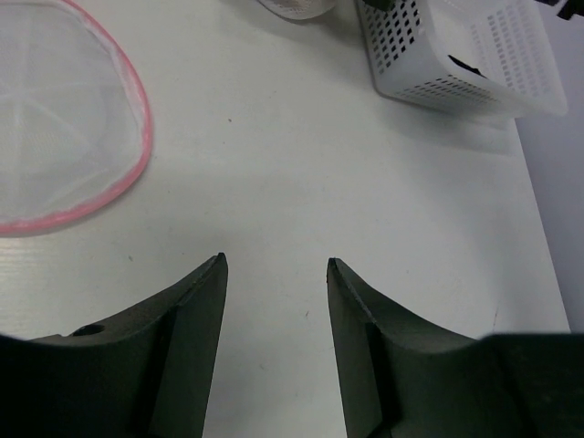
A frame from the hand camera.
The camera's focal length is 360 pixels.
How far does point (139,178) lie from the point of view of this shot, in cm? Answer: Roughly 25.3 centimetres from the viewpoint.
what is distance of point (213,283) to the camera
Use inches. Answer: The depth is 5.0 inches.
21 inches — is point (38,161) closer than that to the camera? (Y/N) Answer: Y.
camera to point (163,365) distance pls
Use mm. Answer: Close to 79 millimetres.
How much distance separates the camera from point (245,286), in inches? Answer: Roughly 11.0 inches from the viewpoint.
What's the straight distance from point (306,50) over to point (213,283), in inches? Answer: 13.0 inches
